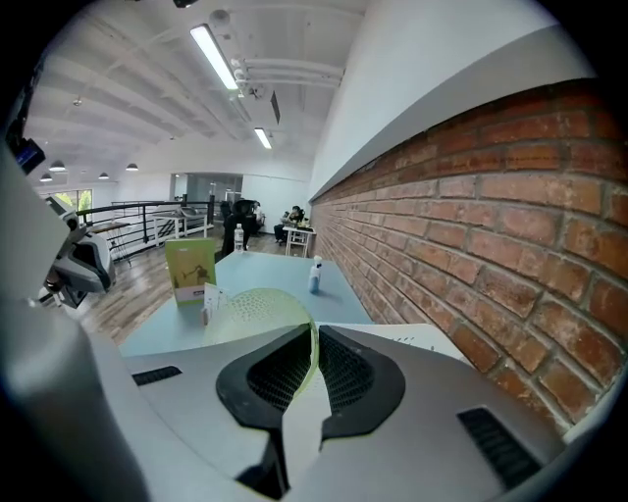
the spot at (362, 172) depth (from camera) = 0.8 metres.
sensor-to-spot at (288, 239) distance = 2.8 metres.
nearest to cam (the spot at (360, 265)|the spot at (224, 250)) = The spot at (360, 265).
further back: the spot at (340, 204) or the spot at (181, 225) = The spot at (181, 225).
sensor-to-spot at (284, 197) distance = 4.3 metres.
3D dist the spot at (360, 265) to the spot at (224, 250) = 1.3 metres.
